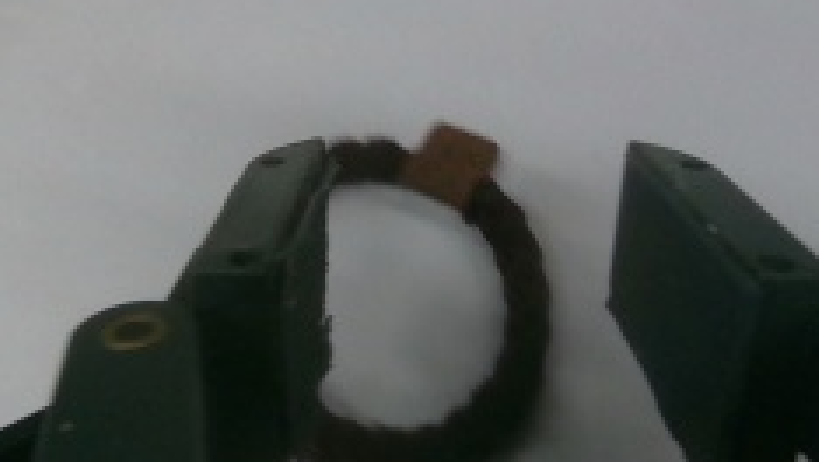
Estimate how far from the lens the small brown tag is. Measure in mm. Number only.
142
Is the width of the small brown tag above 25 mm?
Nope
